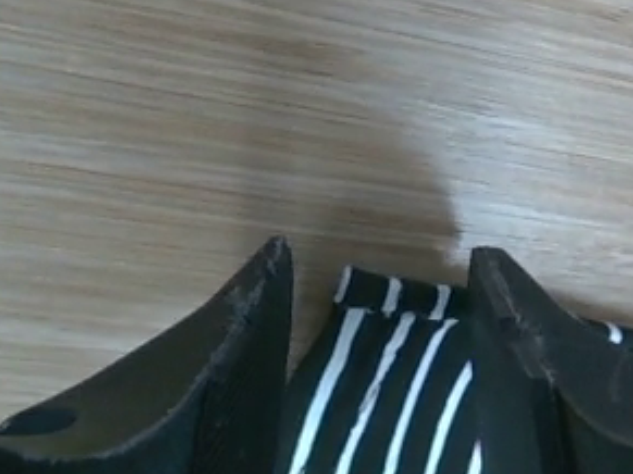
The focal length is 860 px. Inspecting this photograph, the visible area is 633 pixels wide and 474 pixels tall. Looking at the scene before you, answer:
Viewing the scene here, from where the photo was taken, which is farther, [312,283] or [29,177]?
[29,177]

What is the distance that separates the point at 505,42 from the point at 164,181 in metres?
0.063

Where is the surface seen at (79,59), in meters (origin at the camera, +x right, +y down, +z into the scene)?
(-0.037, -0.028, 0.136)

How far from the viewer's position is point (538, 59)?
0.147 metres

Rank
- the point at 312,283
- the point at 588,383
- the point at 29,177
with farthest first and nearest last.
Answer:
1. the point at 29,177
2. the point at 312,283
3. the point at 588,383

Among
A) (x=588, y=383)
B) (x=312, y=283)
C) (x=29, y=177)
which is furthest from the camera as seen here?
(x=29, y=177)

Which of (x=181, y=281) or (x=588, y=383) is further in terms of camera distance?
(x=181, y=281)

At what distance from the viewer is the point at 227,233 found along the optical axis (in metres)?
0.151

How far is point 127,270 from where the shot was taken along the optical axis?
0.151 metres

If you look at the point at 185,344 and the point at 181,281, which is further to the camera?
the point at 181,281

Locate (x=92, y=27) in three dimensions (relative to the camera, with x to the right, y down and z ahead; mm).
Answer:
(-35, -33, 135)

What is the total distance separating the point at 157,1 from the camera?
0.135m

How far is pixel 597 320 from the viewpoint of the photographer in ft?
0.559

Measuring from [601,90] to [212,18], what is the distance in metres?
0.071

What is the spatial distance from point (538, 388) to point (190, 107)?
0.081 metres

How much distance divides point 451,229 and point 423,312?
0.053 feet

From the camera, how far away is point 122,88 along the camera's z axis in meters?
0.139

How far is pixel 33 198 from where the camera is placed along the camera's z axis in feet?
0.473

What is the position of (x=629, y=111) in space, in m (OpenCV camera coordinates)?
(0.059, -0.023, 0.154)

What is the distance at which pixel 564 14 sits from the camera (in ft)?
0.474

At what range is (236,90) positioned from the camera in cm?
14.2

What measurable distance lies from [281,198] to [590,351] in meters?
0.070

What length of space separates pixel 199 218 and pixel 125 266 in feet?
0.049
